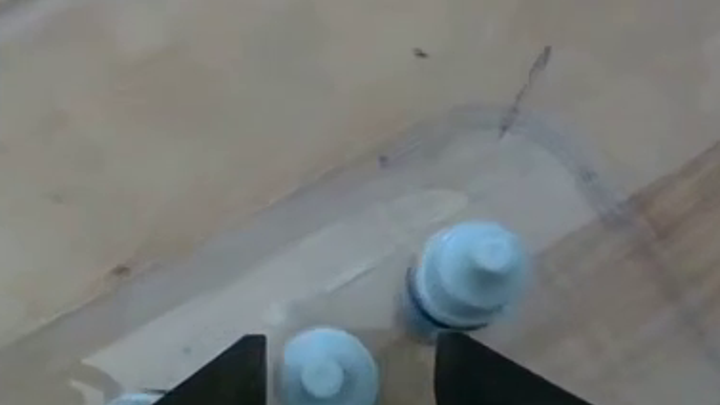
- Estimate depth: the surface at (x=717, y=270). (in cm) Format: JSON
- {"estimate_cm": 15.1}
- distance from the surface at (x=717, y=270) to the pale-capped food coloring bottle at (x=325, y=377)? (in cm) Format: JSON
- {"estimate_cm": 10.0}
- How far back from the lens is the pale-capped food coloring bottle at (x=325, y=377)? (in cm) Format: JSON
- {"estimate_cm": 10.1}
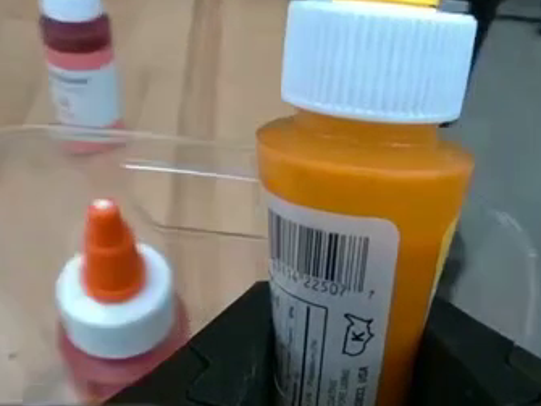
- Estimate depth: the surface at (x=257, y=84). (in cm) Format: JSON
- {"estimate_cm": 39.3}
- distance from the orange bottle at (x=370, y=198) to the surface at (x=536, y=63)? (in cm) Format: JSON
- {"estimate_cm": 264.2}
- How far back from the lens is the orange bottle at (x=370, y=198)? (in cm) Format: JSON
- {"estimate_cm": 7.1}
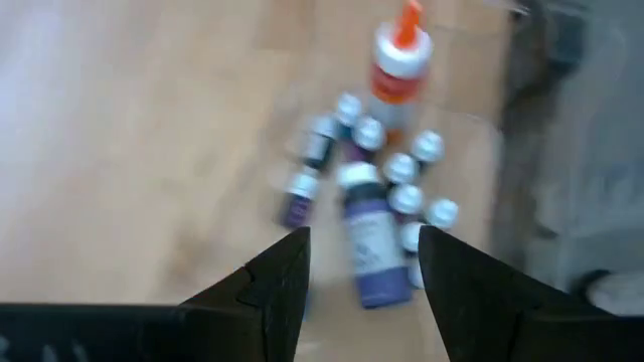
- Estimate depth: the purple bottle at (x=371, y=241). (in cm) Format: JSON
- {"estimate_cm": 19.9}
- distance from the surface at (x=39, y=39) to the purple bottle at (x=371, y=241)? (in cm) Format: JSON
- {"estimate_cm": 36.3}
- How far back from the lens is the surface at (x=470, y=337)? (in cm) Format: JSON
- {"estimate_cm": 6.3}
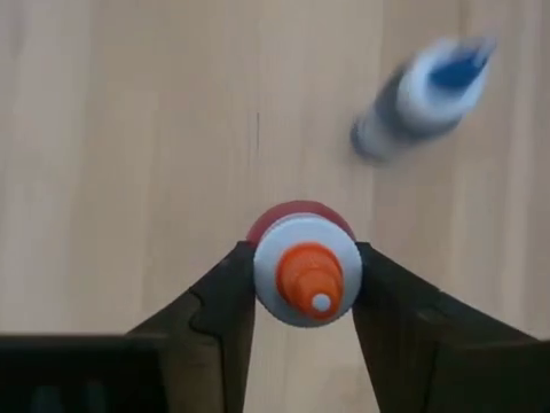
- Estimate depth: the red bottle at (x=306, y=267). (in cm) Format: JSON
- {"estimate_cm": 8.2}
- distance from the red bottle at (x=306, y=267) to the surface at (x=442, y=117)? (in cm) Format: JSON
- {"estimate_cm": 9.7}
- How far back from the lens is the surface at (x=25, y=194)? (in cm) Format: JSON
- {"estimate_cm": 23.3}
